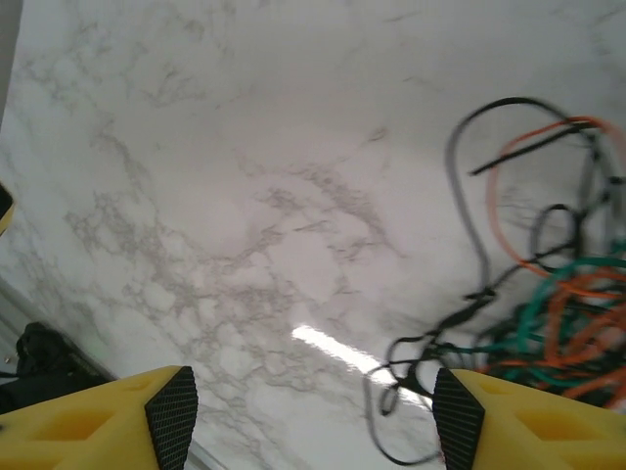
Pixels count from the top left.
I wonder if the spot at pixel <469, 287> is further away from the camera than the spot at pixel <587, 312>.
Yes

need distance the spot at pixel <57, 246> to the spot at pixel <469, 287>
approx 40.6 cm

depth from camera for the spot at pixel <94, 275>
I'd estimate 37.6 cm.

